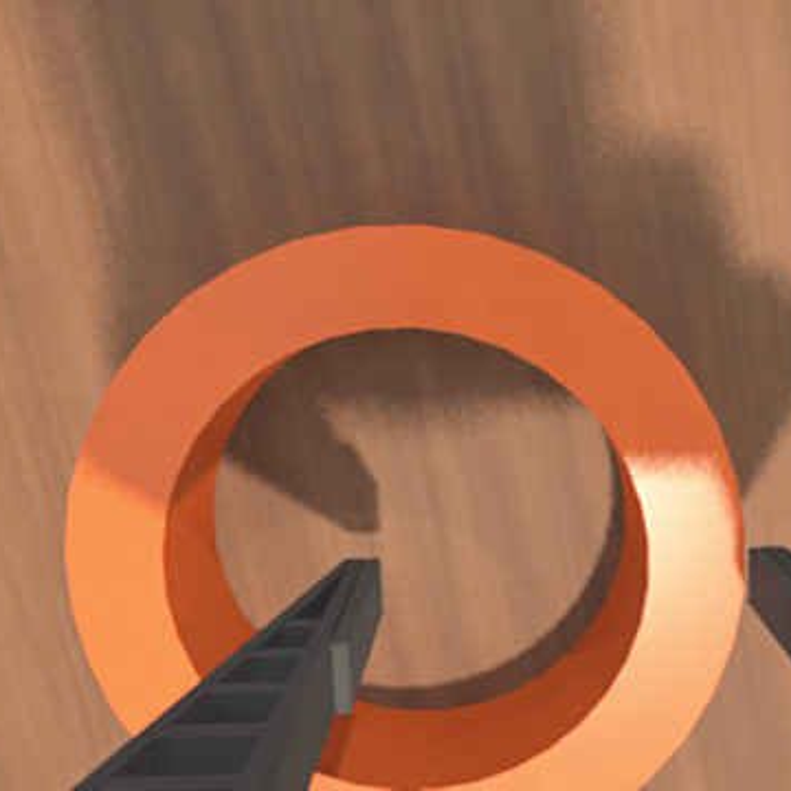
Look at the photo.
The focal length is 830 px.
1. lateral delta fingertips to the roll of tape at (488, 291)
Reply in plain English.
Probably 1.2 cm left.
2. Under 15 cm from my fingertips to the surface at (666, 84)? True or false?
True.
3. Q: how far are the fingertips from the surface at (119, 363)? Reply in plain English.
About 8.7 cm straight-line.
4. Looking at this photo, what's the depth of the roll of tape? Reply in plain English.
Looks like 12.2 cm.
